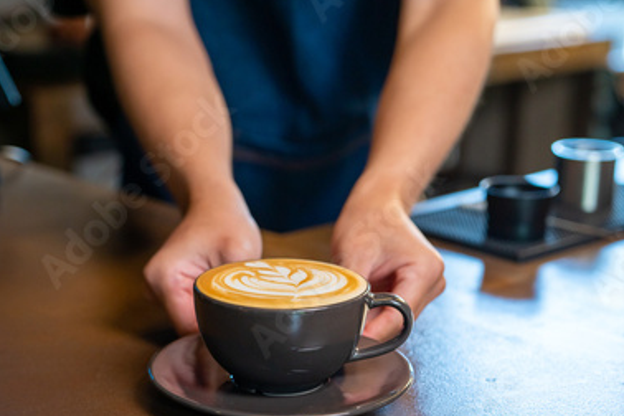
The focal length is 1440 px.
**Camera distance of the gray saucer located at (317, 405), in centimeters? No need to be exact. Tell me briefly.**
Somewhere near 88 centimetres.

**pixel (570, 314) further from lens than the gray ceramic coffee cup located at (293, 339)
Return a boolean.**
true

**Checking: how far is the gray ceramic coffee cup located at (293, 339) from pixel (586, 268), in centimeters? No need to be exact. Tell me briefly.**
Around 41 centimetres.

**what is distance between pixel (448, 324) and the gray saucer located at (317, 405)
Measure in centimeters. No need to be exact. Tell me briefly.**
About 20 centimetres.

